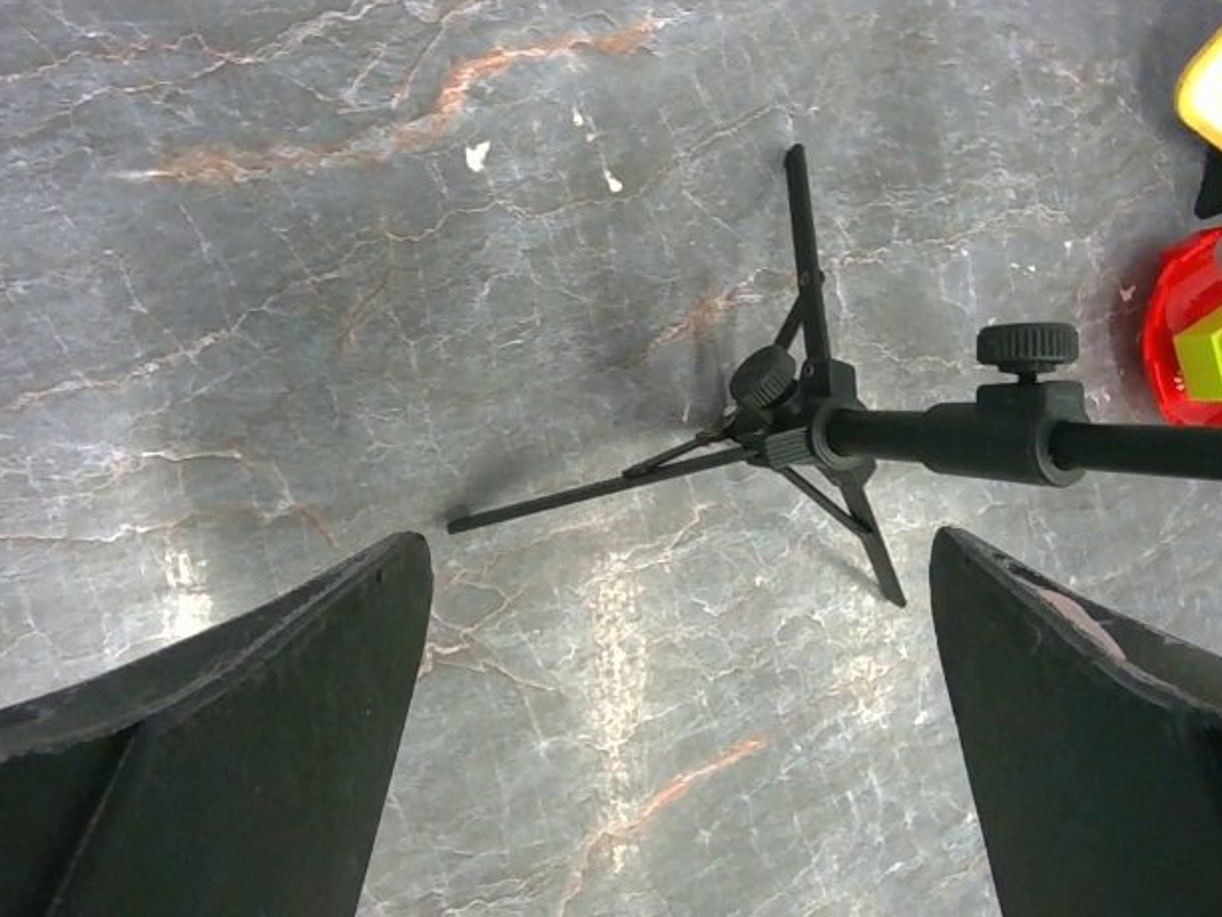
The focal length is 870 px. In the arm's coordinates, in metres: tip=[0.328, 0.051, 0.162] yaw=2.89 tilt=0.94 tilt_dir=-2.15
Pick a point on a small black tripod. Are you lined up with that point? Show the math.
Small black tripod: pixel (782, 403)
Where the gripper would land if lowered vertically: (494, 492)
Error right in the image ≈ 0.075 m
Error up in the image ≈ 0.029 m
Image right, in the arm's axes = (cos(yaw), sin(yaw)) = (cos(2.89), sin(2.89)) = (-0.969, 0.249)
Image up, in the arm's axes = (-sin(yaw), cos(yaw)) = (-0.249, -0.969)
Move = error right × image right + error up × image up = 0.075 × (-0.969, 0.249) + 0.029 × (-0.249, -0.969) = (-0.080, -0.009) m
New position = tip + move = (0.328, 0.051) + (-0.080, -0.009) = (0.248, 0.042) m
Length of the move = √((-0.080)² + (-0.009)²) = 0.081 m
Lined up (within 0.02 m)? 0.081 ≥ 0.02, so no
